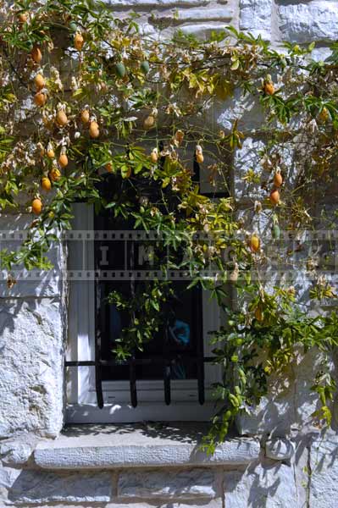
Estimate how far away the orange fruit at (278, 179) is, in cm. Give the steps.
Opposite edges: (278, 171), (278, 187)
Real size ≈ 7.1 cm
Size in pixels = 187 - 171 = 16 px
Focal length ≈ 620 px
Depth = focal length * real size / size in pixels = 620 * 7.1 / 16 = 275.1 cm
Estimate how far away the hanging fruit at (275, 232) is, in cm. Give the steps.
Opposite edges: (275, 223), (275, 239)
Real size ≈ 6.6 cm
Size in pixels = 239 - 223 = 16 px
Depth = focal length * real size / size in pixels = 620 * 6.6 / 16 = 255.8 cm
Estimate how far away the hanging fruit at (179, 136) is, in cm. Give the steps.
Opposite edges: (181, 129), (177, 143)
Real size ≈ 6.0 cm
Size in pixels = sqrt((181 - 177)^2 + (143 - 129)^2) = 15 px
Depth = focal length * real size / size in pixels = 620 * 6.0 / 15 = 248.0 cm
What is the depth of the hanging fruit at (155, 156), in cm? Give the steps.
Opposite edges: (153, 148), (155, 163)
Real size ≈ 6.1 cm
Size in pixels = sqrt((155 - 153)^2 + (163 - 148)^2) = 15 px
Depth = focal length * real size / size in pixels = 620 * 6.1 / 15 = 252.1 cm
